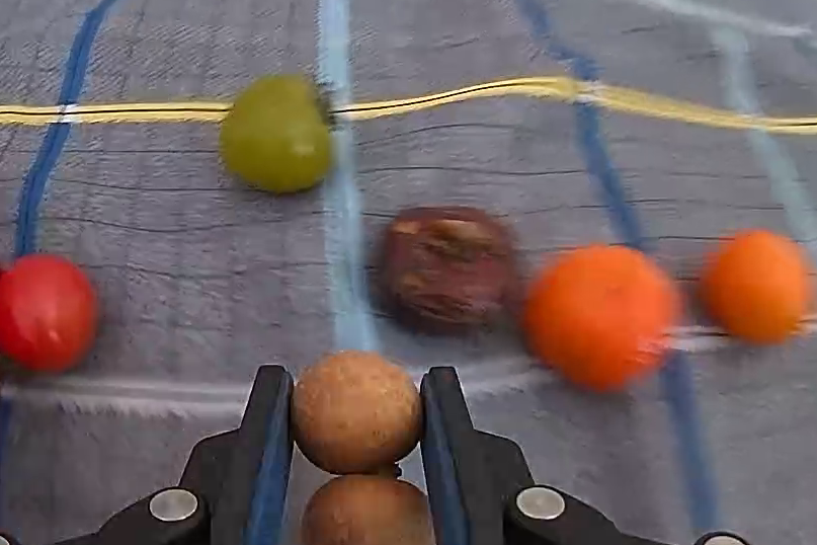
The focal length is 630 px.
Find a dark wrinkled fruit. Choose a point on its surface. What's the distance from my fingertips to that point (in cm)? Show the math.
Where the fingertips would meet: at (357, 390), depth ≈ 13.1 cm
Dark wrinkled fruit: at (450, 273), depth ≈ 16.7 cm
Ahead = object depth − fingertip depth = 16.7 − 13.1 = 3.6 cm
Right of the fingertips ≈ 2.5 cm
Down from the fingertips ≈ -2.3 cm
Total distance = √(ahead² + right² + down²) = √(3.6² + 2.5² + (-2.3)²) = 4.9 cm
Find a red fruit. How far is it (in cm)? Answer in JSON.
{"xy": [45, 305], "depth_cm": 14.6}
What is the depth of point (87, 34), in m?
0.246
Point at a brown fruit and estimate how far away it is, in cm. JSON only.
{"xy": [364, 529], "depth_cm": 9.2}
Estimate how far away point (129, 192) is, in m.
0.197
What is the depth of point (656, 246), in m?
0.204
